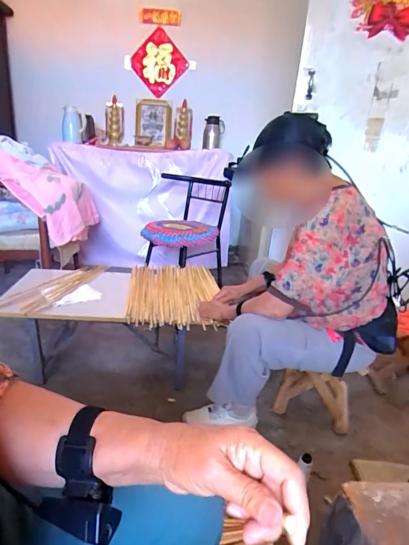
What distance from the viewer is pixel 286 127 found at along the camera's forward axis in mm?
995

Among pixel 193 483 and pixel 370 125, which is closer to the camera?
pixel 193 483

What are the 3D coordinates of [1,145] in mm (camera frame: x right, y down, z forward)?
(-1014, -628, 1747)

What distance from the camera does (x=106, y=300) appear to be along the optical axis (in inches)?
49.79

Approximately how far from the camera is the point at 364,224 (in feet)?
3.103

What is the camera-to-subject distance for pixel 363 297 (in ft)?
3.197

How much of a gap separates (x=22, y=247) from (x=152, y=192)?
1002mm

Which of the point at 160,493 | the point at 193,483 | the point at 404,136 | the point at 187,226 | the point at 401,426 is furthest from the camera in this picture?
the point at 187,226

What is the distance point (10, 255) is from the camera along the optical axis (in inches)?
72.11

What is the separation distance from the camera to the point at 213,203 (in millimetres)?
2297

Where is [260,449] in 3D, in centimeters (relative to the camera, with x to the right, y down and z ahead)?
(4.0, 13.0, 25.3)

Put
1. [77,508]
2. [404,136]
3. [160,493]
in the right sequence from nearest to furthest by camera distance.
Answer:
[77,508], [160,493], [404,136]

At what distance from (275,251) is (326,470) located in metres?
0.945

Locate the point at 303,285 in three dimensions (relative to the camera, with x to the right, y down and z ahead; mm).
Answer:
(251, 38, 932)

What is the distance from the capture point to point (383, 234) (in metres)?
0.970

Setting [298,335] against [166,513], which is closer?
[166,513]

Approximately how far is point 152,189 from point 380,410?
185.9cm

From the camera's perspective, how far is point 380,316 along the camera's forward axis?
1046 mm

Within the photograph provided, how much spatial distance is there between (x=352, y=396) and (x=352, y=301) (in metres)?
0.673

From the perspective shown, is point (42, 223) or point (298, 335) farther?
point (42, 223)

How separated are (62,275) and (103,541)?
1.415 m

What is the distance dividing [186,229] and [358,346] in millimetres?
1189

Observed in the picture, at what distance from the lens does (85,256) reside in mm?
2701
